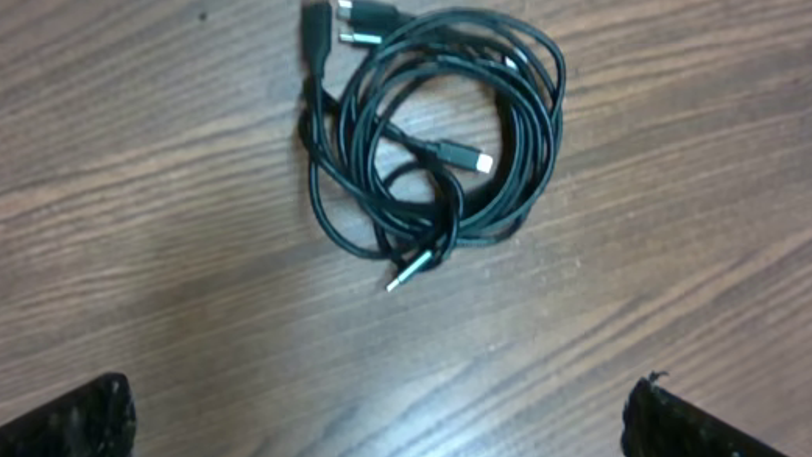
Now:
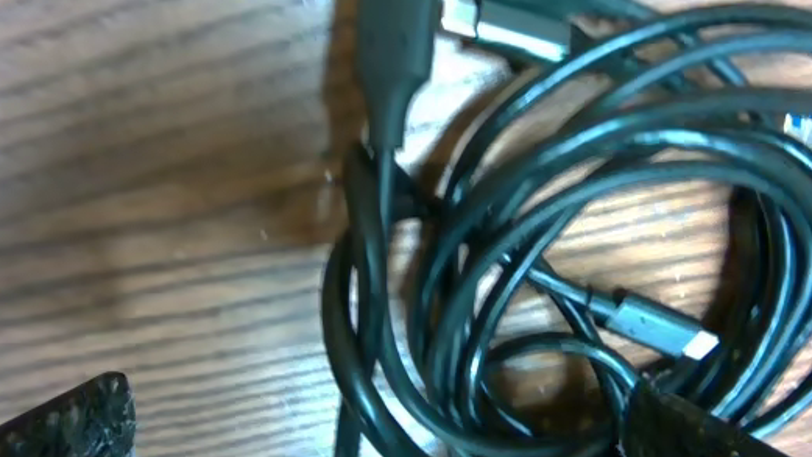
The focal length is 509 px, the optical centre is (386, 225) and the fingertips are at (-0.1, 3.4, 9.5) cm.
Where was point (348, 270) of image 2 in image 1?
[306, 122]
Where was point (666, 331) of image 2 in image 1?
[464, 155]
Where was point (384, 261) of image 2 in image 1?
[320, 113]
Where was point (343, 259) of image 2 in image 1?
[304, 118]
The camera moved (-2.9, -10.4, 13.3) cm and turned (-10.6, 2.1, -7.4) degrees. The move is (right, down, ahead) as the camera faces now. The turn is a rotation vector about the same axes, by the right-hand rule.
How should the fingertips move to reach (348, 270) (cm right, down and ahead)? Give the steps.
Same point in image 1: (306, 122)
Lens distortion: small
Without the rotation = (306, 122) rotated by (10.6, -2.1, 7.4) degrees = (303, 7)
Shift in y = 7 − 270 = -263 px
Pixels from centre = 7 − 225 = -218 px
Depth = (focal length × move down − pixels from centre × move ahead) ÷ shift = (509 × (-10.4) − (-218) × 13.3) ÷ (-263) = (-5293.6 − (-2899.4)) ÷ (-263) = -2394.2 ÷ (-263) = 9.1 cm
Right of the camera = (x − centre x) × depth ÷ focal length = (348 − 386) × 9.1 ÷ 509 = -0.7 cm
Down from the camera = (y − centre y) × depth ÷ focal length = (270 − 225) × 9.1 ÷ 509 = 0.8 cm
Offset = (right, down, depth) − fingertips = (-0.7, 0.8, 9.1) − (-0.1, 3.4, 9.5) = (-0.6, -2.6, -0.4) cm
Would closing now pinch that exact spot? no
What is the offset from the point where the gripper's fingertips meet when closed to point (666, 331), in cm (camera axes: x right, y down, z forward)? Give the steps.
Same point in image 1: (464, 155)
Lens distortion: small
Without the rotation = (464, 155) rotated by (10.6, -2.1, 7.4) degrees = (463, 66)
Shift in y = 66 − 331 = -265 px
Pixels from centre = 66 − 225 = -159 px
Depth = (focal length × move down − pixels from centre × move ahead) ÷ shift = (509 × (-10.4) − (-159) × 13.3) ÷ (-265) = (-5293.6 − (-2114.7)) ÷ (-265) = -3178.9 ÷ (-265) = 12.0 cm
Right of the camera = (x − centre x) × depth ÷ focal length = (666 − 386) × 12.0 ÷ 509 = 6.6 cm
Down from the camera = (y − centre y) × depth ÷ focal length = (331 − 225) × 12.0 ÷ 509 = 2.5 cm
Offset = (right, down, depth) − fingertips = (6.6, 2.5, 12.0) − (-0.1, 3.4, 9.5) = (6.7, -0.9, 2.5) cm
Would closing now pinch that exact spot? no
